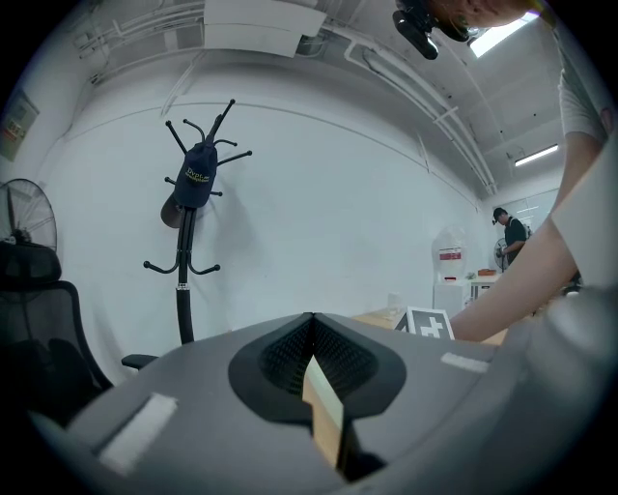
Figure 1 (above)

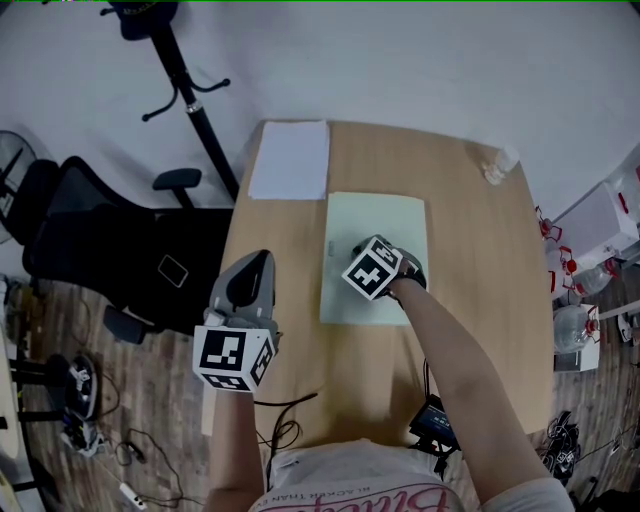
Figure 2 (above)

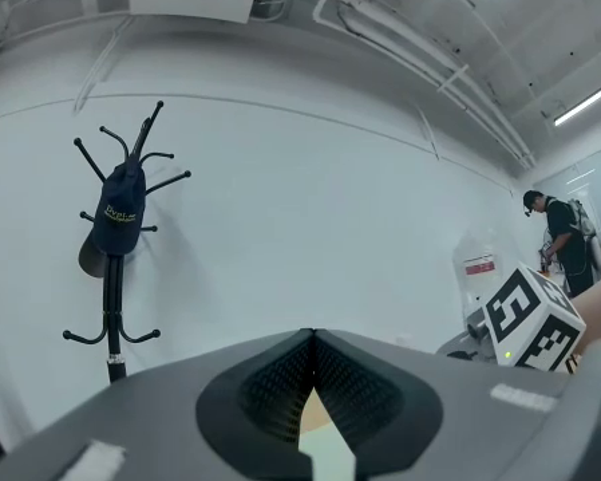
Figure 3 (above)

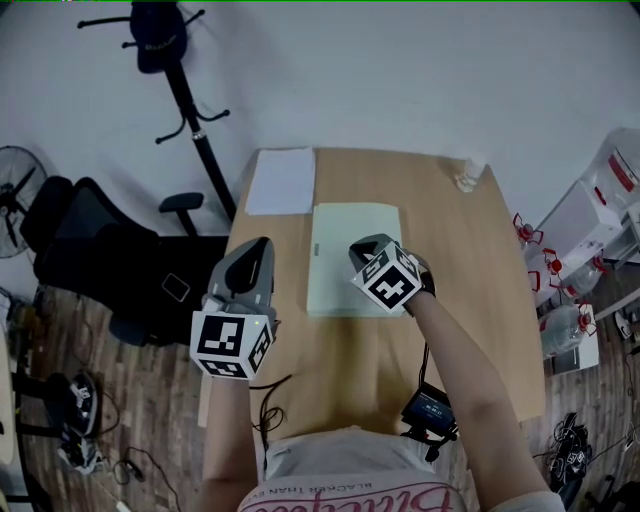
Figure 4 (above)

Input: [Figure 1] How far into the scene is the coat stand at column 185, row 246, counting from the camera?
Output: 40.2 centimetres
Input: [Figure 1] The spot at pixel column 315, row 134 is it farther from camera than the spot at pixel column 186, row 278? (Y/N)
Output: Y
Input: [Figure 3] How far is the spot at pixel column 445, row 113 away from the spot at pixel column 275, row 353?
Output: 320.6 centimetres
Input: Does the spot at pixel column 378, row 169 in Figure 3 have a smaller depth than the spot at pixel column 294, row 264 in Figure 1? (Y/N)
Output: N
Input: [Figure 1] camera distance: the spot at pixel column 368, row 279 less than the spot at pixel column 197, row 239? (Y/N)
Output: N
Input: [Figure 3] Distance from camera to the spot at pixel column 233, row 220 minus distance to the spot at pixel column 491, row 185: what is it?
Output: -115.3 centimetres
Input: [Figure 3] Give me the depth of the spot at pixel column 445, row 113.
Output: 201.2 centimetres
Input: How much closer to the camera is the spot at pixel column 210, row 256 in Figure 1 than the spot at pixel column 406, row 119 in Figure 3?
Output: 91.3 centimetres
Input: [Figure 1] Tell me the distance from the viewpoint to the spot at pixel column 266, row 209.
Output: 69.7 centimetres
